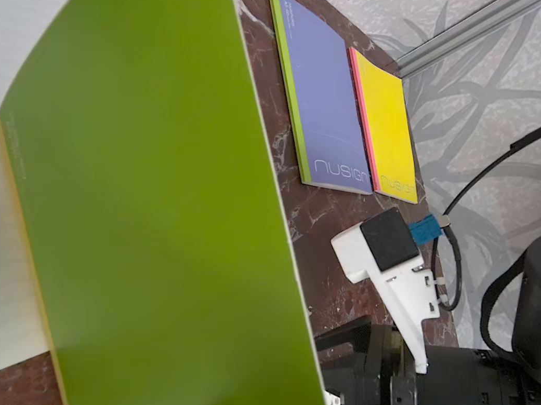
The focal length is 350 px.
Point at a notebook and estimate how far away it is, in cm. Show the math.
Pixel: (309, 43)
Opposite edges: (302, 6), (338, 189)
Apparent span = sqrt((338 - 302)**2 + (189 - 6)**2) = 187 px
Real span ~ 21.5 cm
Distance = focal length * real span / apparent span = 350 * 21.5 / 187 = 40.2 cm
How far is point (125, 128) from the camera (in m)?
0.10
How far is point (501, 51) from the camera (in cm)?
64.2
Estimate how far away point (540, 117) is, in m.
0.61
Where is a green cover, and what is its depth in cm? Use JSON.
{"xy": [133, 121], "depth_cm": 10.2}
